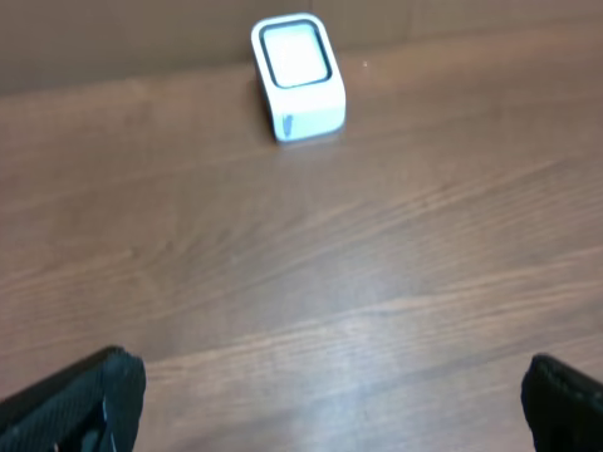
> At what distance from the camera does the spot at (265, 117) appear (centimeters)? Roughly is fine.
53 centimeters, roughly.
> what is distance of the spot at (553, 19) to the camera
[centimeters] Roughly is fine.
63 centimeters, roughly.
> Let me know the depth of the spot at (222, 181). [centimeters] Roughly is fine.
The depth is 48 centimeters.
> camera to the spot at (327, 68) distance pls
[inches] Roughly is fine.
It's roughly 19 inches from the lens.
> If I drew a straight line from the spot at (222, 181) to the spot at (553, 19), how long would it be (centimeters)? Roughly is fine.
Estimated: 59 centimeters.
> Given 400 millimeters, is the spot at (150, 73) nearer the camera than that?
no
